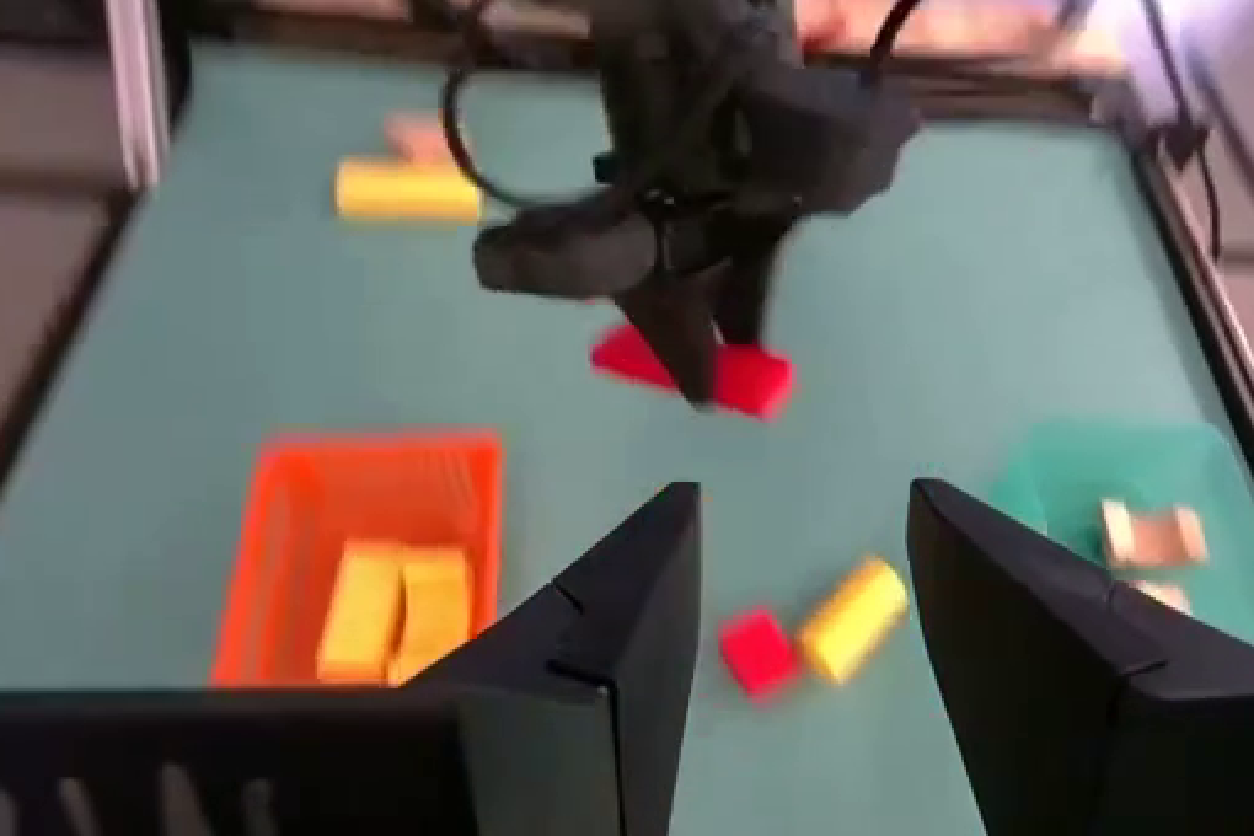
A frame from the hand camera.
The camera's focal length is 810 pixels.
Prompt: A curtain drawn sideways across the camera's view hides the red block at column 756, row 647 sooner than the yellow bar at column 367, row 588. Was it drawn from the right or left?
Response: right

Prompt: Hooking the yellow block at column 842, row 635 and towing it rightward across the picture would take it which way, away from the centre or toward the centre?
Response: away from the centre

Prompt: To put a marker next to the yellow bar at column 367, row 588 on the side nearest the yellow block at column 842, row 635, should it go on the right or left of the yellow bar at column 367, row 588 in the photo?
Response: right

